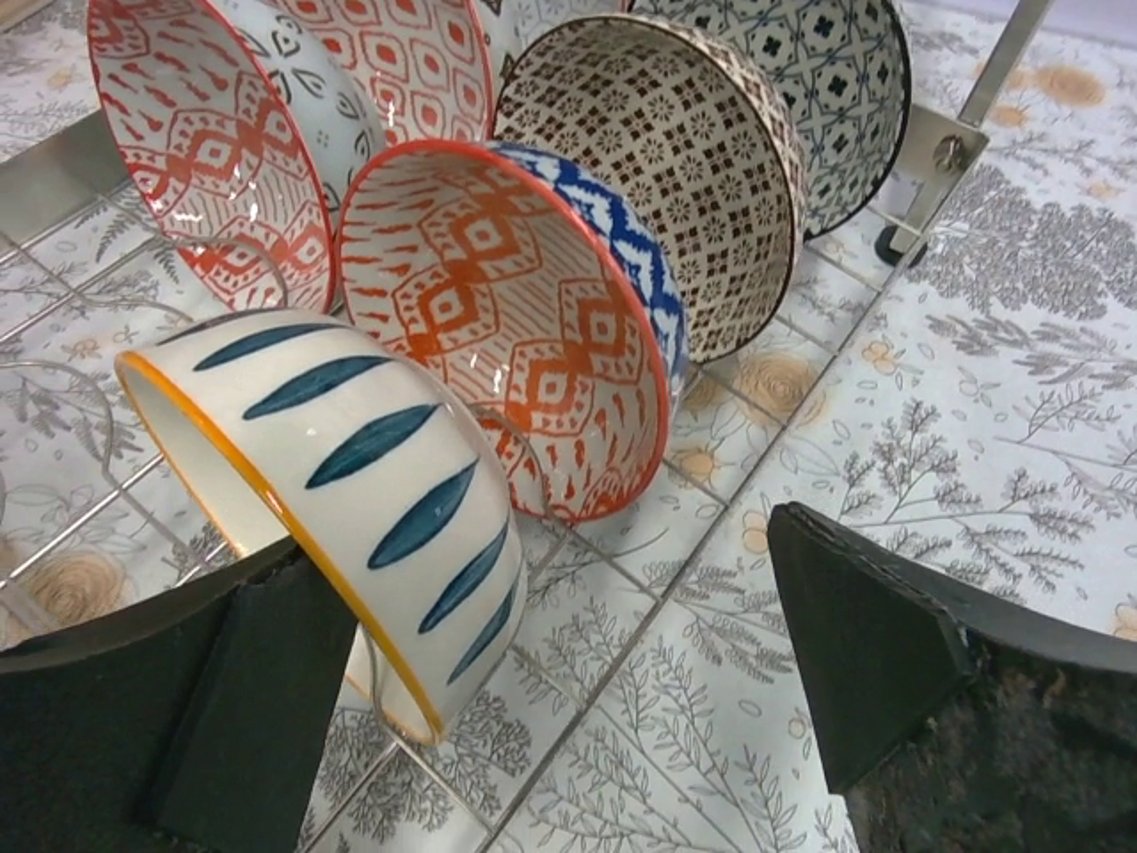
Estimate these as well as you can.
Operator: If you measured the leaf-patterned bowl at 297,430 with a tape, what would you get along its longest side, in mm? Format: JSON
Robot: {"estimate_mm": 94}
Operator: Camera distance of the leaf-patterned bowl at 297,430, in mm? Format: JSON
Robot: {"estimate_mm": 123}
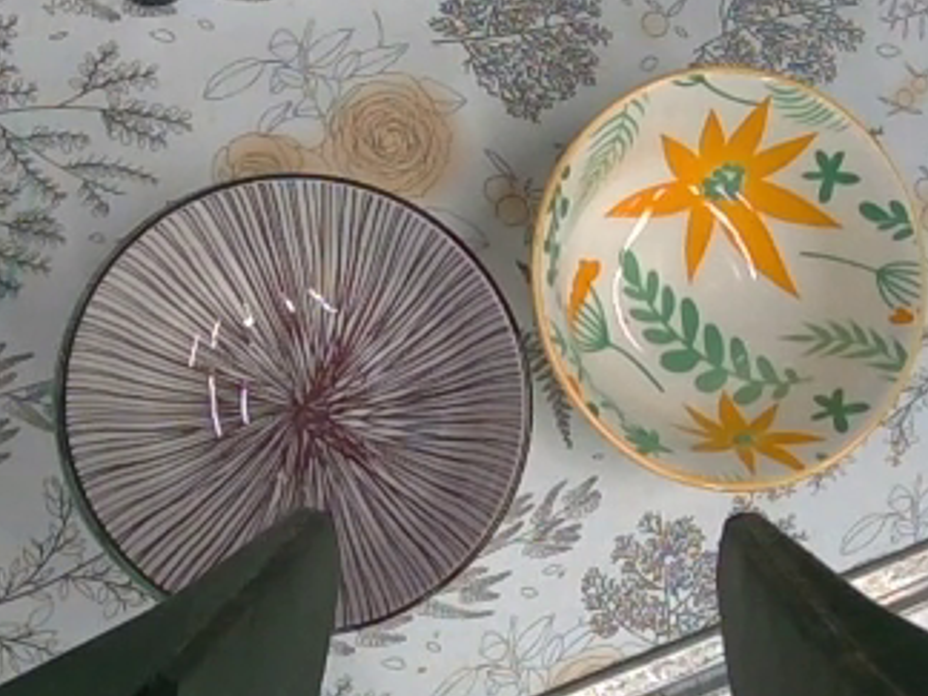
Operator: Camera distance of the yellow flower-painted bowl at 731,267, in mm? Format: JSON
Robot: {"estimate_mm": 366}
